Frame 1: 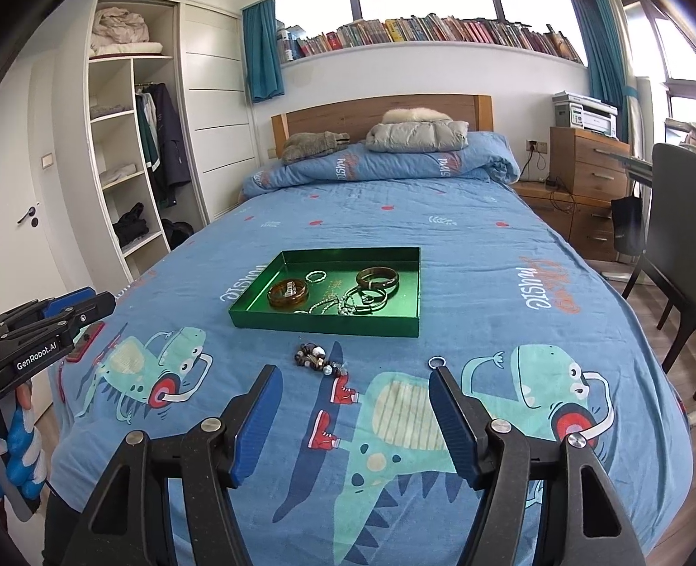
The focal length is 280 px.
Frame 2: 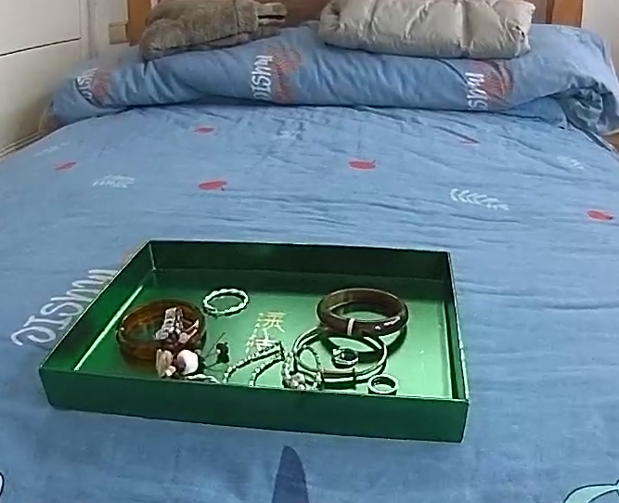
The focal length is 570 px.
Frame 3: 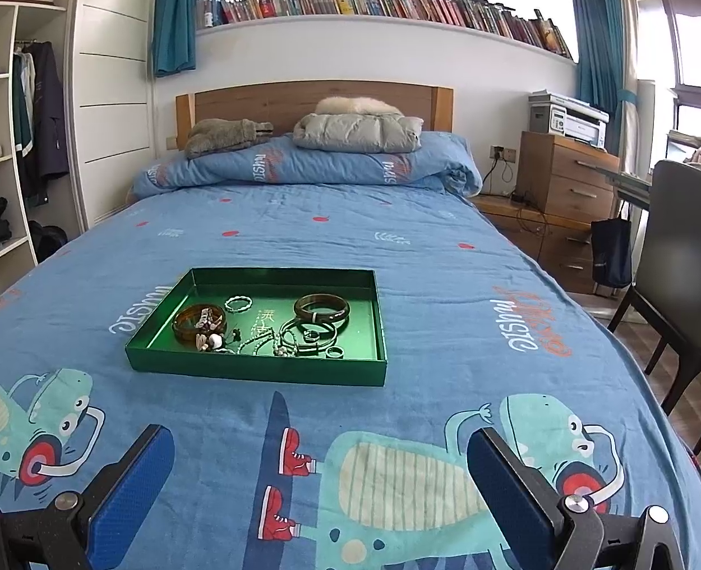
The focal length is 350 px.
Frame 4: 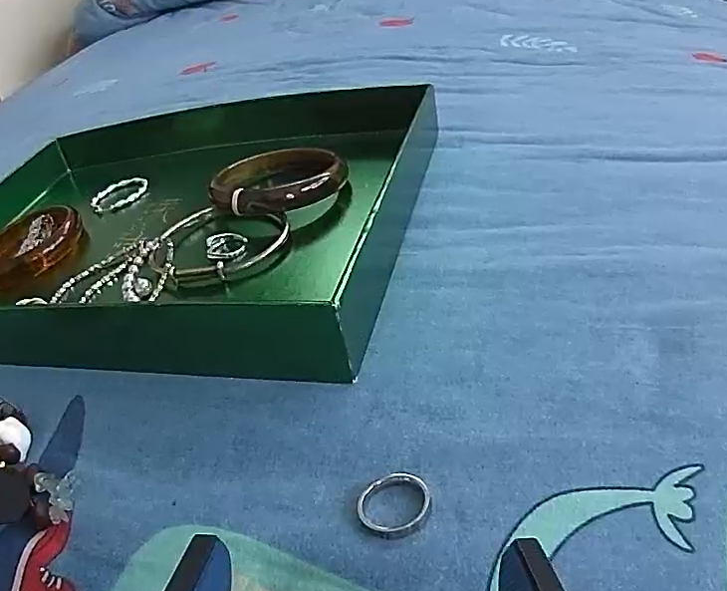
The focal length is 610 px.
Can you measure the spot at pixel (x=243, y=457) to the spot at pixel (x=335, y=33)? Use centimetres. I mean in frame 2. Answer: ~128.0 cm
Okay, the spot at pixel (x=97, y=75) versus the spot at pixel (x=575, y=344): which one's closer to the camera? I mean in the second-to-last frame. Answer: the spot at pixel (x=575, y=344)
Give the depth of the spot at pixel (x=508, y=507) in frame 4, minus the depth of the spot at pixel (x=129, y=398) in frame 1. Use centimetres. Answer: -16.4 cm
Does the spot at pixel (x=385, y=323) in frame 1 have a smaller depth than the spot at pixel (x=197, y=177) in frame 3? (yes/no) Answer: yes
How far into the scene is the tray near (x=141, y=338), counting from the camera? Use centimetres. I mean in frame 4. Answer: ~22.1 cm
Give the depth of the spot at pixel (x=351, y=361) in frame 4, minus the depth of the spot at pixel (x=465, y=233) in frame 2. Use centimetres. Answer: -46.8 cm
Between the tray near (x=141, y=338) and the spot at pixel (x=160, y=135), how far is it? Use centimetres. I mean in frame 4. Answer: ~24.6 cm
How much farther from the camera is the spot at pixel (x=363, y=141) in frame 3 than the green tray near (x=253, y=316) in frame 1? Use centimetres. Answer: 94.3 cm
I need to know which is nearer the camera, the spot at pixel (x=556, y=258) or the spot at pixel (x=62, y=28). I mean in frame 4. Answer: the spot at pixel (x=556, y=258)
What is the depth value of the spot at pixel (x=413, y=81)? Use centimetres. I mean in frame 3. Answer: ~167.4 cm
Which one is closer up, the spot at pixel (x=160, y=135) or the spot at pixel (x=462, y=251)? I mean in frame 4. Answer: the spot at pixel (x=462, y=251)
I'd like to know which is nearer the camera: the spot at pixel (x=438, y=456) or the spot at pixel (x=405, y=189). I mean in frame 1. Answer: the spot at pixel (x=438, y=456)
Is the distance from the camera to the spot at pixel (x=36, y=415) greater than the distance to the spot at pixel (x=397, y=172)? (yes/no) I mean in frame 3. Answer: no
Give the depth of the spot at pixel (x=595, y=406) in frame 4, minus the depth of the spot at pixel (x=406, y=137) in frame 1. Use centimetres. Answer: -109.2 cm
